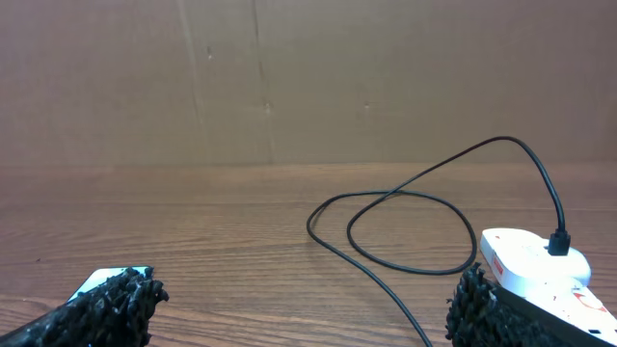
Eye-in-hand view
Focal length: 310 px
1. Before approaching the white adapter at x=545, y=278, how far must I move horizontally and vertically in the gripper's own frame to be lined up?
Right 20.4 centimeters; down 12.1 centimeters.
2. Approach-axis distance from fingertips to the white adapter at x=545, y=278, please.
13.3 centimeters.
